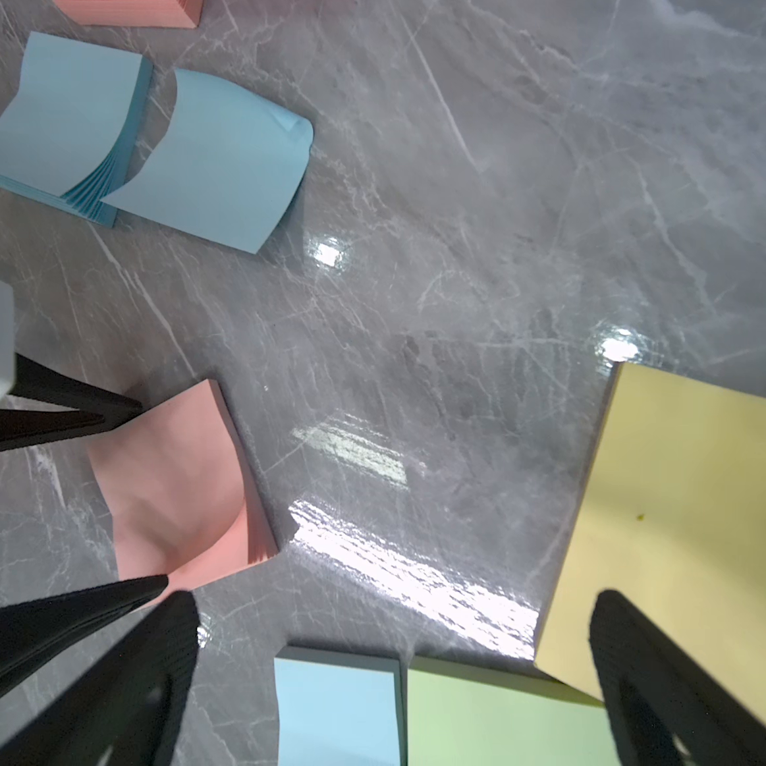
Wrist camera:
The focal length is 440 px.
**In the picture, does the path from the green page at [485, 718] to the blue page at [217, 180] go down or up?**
up

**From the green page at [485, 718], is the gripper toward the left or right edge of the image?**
left

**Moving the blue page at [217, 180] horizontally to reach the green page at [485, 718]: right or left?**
right

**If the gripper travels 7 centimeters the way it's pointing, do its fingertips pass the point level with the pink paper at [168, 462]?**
no

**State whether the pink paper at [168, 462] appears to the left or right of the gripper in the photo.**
left

